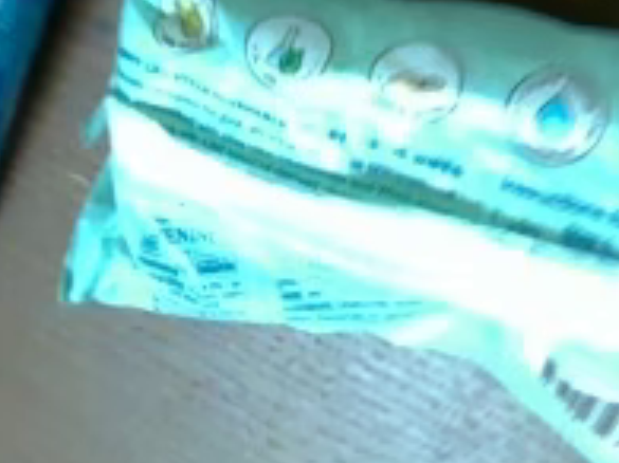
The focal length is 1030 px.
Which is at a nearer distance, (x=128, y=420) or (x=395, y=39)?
(x=395, y=39)

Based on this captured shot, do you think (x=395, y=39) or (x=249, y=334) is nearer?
(x=395, y=39)

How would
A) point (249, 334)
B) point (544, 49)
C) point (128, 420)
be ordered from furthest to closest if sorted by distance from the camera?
point (128, 420) > point (249, 334) > point (544, 49)

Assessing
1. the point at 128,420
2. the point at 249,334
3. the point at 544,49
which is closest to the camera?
the point at 544,49

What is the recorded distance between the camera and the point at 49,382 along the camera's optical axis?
0.257 meters

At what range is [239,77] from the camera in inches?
6.01

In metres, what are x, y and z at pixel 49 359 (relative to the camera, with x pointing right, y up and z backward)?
(-0.064, -0.031, -0.253)

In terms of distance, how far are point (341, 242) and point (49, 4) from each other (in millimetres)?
79

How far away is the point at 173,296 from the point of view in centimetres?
18.8

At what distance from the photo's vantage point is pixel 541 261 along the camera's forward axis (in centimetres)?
13.9

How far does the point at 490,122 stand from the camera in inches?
5.50

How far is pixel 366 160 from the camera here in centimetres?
14.8

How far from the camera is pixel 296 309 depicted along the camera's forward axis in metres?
0.172

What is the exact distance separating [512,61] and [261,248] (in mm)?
51

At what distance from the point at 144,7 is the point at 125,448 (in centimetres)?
13.1

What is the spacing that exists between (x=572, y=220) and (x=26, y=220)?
14.0cm

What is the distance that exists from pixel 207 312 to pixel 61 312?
70 millimetres

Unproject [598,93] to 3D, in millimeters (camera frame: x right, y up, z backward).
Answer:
(38, 18, -136)

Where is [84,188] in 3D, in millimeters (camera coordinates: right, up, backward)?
(-49, 9, -224)

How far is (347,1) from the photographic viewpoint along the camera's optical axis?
152 millimetres

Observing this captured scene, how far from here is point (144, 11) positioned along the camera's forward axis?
0.526 ft
